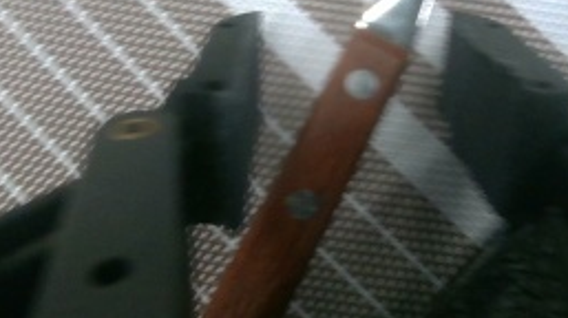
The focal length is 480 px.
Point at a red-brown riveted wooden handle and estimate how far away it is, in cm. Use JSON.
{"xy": [246, 310], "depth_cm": 9.4}
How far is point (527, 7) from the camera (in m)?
0.11
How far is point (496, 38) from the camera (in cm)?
8.8
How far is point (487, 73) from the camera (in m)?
0.08
